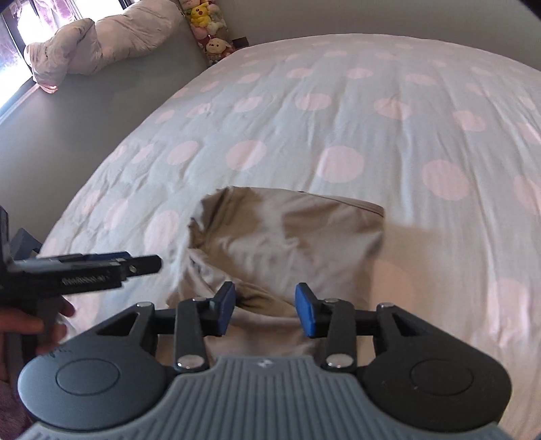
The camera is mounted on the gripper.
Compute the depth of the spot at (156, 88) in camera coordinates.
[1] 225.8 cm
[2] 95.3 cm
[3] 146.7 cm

3

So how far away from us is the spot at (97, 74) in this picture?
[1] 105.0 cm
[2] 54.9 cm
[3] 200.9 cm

1

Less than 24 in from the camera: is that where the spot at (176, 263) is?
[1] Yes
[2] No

1

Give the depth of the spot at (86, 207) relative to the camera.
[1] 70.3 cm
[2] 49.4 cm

2

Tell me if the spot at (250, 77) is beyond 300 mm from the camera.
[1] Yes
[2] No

1

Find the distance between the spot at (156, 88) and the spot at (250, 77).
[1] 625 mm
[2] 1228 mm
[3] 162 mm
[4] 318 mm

2

